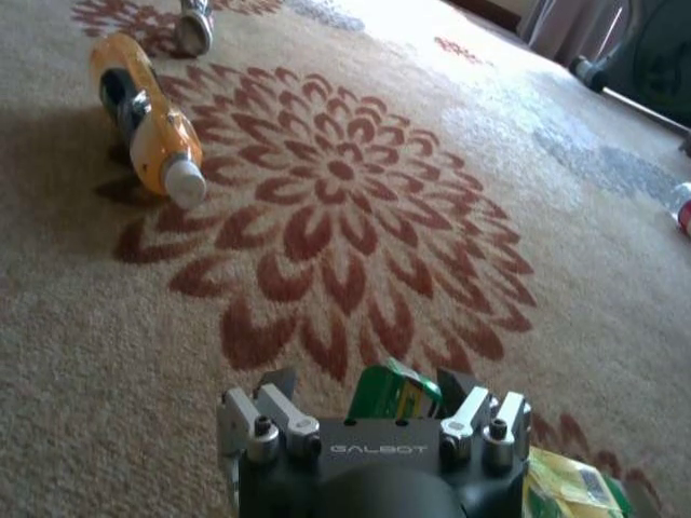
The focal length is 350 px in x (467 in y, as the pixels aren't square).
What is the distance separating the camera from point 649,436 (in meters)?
0.343

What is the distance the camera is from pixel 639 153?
1172 millimetres

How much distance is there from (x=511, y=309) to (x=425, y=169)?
0.241 m

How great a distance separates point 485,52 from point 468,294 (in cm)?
144.5

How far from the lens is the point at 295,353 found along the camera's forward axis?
11.19 inches

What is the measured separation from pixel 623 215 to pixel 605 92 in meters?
1.619

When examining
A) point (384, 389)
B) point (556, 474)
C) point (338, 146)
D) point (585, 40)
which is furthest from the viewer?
point (585, 40)

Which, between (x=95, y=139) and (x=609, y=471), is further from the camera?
(x=95, y=139)

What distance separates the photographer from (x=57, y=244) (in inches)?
11.17

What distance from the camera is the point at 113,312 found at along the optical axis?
261mm

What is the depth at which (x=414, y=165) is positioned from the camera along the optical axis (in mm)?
576

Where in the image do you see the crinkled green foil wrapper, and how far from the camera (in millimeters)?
(396, 392), 222 millimeters

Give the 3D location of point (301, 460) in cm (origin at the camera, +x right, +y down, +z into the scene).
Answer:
(-1.8, 5.6, 13.2)

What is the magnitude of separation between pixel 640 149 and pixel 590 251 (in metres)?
0.943

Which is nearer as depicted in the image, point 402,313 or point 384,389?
point 384,389

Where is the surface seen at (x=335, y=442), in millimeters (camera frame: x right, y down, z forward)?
(-5, 52, 136)

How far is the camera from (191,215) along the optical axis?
350 millimetres

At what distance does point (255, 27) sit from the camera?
31.36 inches
